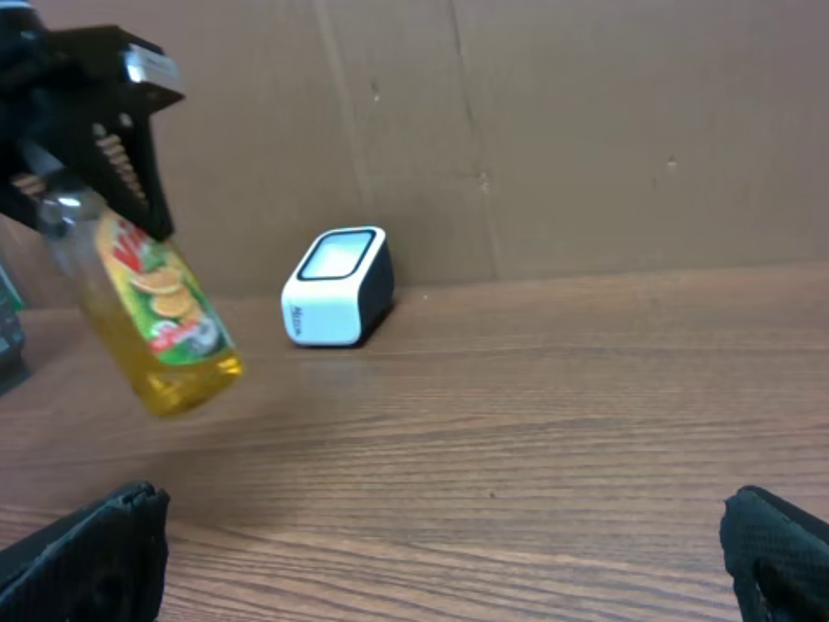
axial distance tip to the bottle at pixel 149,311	187 millimetres
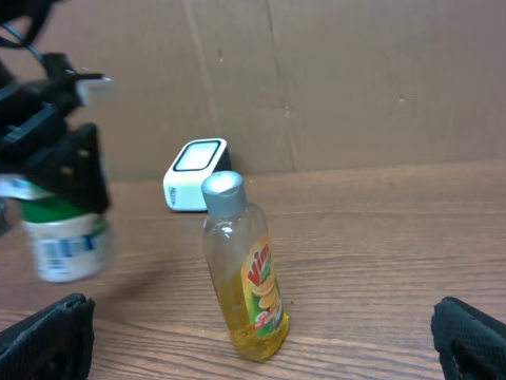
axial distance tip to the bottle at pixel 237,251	140 millimetres
